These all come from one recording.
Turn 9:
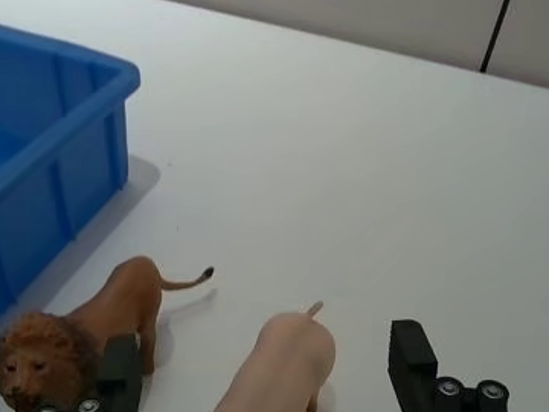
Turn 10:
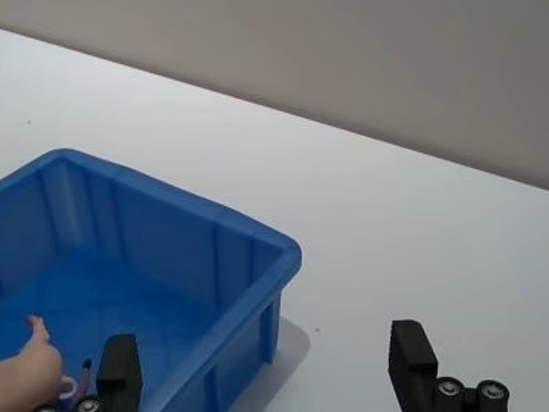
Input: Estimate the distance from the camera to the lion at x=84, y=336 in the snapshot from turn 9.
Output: 197 mm
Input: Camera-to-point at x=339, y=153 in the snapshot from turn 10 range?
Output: 501 mm
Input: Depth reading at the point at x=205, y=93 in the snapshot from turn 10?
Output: 581 mm
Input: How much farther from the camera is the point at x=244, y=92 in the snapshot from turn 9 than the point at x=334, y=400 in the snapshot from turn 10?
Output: 122 mm
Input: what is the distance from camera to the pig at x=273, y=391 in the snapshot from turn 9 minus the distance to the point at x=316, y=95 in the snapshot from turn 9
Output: -239 mm
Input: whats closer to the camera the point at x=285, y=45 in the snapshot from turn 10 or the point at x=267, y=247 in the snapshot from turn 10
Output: the point at x=267, y=247 in the snapshot from turn 10
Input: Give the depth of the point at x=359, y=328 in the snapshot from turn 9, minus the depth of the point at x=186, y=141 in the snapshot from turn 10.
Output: -226 mm
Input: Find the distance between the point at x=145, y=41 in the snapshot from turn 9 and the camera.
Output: 480 mm
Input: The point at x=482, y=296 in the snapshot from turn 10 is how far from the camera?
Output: 375 mm
